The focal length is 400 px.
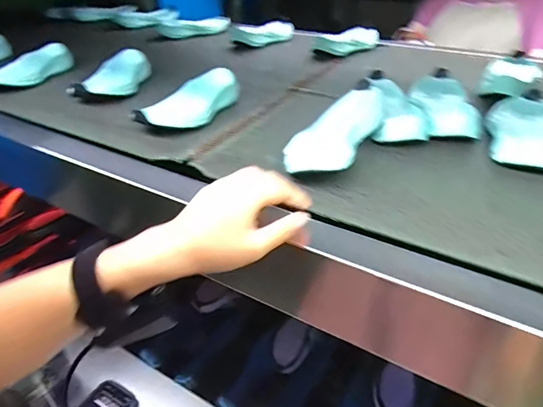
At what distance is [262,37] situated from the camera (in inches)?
35.44

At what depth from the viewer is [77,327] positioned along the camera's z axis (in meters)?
0.306

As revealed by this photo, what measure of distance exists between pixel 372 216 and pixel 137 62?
0.532m

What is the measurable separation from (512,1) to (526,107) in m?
0.757

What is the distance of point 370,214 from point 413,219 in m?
0.042

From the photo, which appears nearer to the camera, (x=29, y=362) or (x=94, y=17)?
(x=29, y=362)

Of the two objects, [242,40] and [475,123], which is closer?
[475,123]

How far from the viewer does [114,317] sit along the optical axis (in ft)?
1.009

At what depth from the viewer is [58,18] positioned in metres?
0.921

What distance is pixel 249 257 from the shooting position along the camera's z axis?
12.35 inches

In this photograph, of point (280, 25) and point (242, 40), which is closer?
point (242, 40)

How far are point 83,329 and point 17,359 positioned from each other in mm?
48

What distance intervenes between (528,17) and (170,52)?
94.3 cm

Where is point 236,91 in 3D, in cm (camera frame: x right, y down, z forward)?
(-5.4, -17.5, 62.6)

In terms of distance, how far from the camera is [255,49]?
2.960 ft

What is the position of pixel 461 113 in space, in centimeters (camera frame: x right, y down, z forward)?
(24.1, -11.4, 50.8)

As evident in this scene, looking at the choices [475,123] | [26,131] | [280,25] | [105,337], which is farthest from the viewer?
[280,25]

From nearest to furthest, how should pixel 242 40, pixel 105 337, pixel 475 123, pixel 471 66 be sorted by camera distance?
1. pixel 105 337
2. pixel 475 123
3. pixel 471 66
4. pixel 242 40

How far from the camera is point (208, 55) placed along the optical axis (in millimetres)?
1075

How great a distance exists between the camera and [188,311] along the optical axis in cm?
79.8

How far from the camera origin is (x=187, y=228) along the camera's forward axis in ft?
1.052

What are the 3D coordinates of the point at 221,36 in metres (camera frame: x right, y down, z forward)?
(-0.137, -0.455, 1.093)

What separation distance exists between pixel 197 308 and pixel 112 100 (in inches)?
16.70
